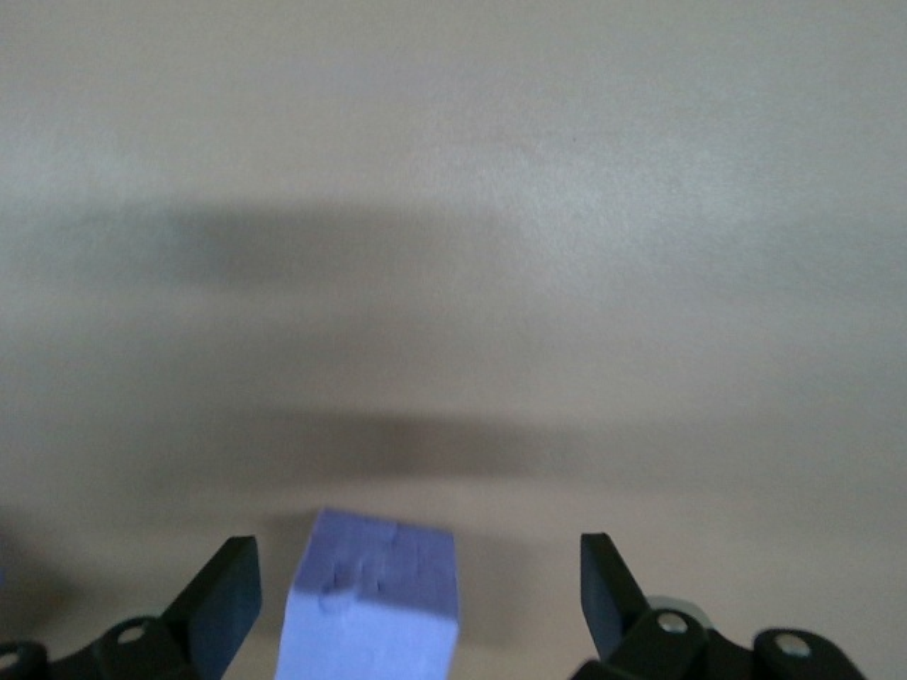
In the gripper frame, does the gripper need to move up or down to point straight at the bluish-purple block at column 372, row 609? Down.
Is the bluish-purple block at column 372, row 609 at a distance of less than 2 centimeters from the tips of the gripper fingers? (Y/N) N.
